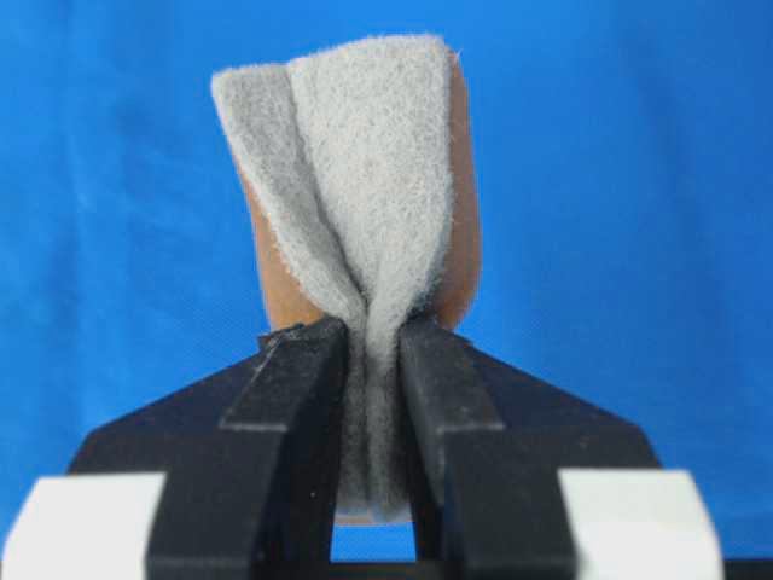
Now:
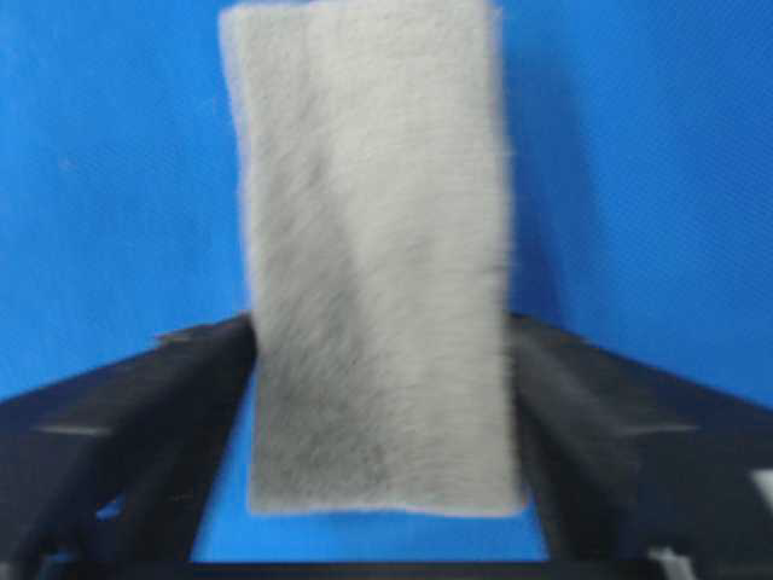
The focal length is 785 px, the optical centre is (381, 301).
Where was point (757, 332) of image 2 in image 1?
[726, 419]
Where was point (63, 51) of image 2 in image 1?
hidden
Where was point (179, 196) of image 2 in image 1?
hidden
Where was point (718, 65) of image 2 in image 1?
[700, 242]
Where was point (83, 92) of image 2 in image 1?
hidden
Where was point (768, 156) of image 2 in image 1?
[734, 303]
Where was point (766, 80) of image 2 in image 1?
[732, 254]
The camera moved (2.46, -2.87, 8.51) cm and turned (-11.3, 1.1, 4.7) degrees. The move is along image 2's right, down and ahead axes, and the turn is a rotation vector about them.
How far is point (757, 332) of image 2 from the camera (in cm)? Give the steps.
In image 1: (726, 419)
Lens distortion: small
Corrected for the turn = (726, 419) rotated by (11.3, -1.1, -4.7) degrees = (708, 236)
Disparity in y = 236 − 332 = -96 px
Pixels from centre = 236 − 301 = -65 px
Depth = (focal length × move down − pixels from centre × move ahead) ÷ disparity = (785 × (-2.87) − (-65) × 8.51) ÷ (-96) = (-2252.95 − (-553.15)) ÷ (-96) = -1699.8 ÷ (-96) = 17.7 cm
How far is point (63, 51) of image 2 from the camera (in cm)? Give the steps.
In image 1: hidden, so can't triangulate
Depth by eye ≈ 18.8 cm
